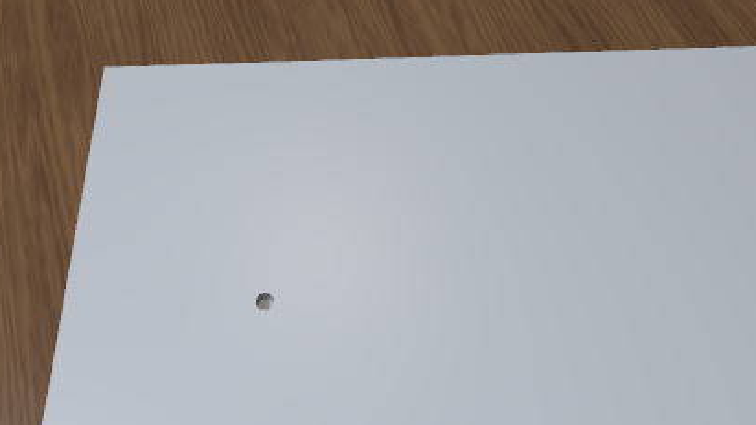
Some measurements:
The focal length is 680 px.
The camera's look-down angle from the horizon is 63 deg.
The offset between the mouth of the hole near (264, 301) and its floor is 4 mm.
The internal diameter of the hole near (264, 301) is 5 mm.
